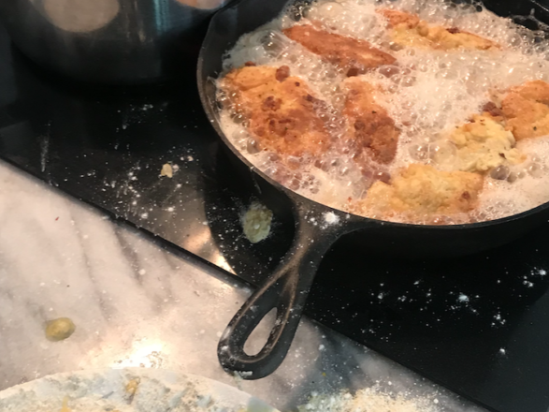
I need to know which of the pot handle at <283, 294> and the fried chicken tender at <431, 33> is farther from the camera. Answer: The fried chicken tender.
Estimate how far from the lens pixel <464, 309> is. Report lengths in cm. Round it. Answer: 68 centimetres.
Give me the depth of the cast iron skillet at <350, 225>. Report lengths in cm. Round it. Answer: 63 centimetres.
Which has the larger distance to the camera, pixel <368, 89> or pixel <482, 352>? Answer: Pixel <368, 89>.
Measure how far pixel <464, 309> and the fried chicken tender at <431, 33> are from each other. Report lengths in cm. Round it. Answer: 25 centimetres.
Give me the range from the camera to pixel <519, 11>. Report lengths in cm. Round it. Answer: 82 centimetres.
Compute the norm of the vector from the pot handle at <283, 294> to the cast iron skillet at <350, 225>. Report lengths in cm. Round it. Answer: 6 centimetres.
